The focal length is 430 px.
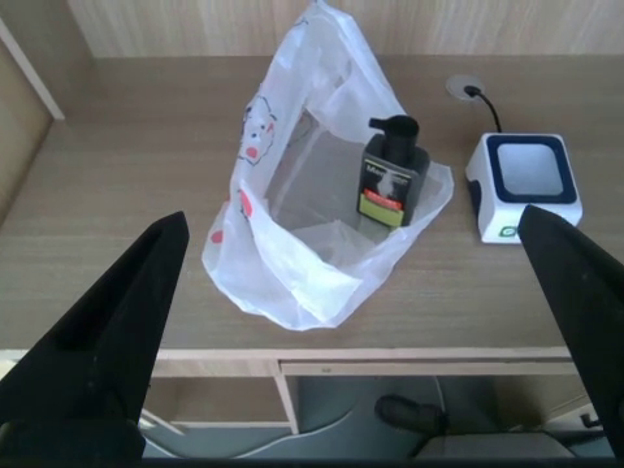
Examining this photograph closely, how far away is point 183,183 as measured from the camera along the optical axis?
0.531m

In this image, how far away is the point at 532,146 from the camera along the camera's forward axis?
483mm

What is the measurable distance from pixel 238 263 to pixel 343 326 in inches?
4.76

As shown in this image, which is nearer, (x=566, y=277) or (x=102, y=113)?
(x=566, y=277)

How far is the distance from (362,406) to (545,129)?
0.761 metres

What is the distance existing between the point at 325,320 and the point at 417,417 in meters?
0.782

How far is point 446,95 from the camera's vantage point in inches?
24.78

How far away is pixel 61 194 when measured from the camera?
1.705 feet

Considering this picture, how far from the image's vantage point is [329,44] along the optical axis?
20.60 inches

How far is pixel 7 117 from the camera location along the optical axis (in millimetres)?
522

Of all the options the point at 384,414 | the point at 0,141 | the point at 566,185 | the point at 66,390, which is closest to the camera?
the point at 66,390

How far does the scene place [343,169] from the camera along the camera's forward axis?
542 mm

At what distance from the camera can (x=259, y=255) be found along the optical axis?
406 mm

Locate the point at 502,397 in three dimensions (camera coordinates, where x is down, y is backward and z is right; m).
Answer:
(0.396, -1.050, 0.459)

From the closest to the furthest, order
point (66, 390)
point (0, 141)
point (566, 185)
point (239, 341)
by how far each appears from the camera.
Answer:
point (66, 390)
point (239, 341)
point (566, 185)
point (0, 141)

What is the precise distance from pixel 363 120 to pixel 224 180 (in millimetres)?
186

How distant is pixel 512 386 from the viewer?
1.010 m

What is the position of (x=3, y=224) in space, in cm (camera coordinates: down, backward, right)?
(-1.1, -49.6, -35.7)

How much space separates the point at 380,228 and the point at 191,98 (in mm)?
338

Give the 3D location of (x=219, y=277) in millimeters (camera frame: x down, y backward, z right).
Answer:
(41, -406, -88)

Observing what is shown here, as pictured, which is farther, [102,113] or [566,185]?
[102,113]

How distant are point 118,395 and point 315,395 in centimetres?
106.1

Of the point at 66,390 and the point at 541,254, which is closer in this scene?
the point at 66,390
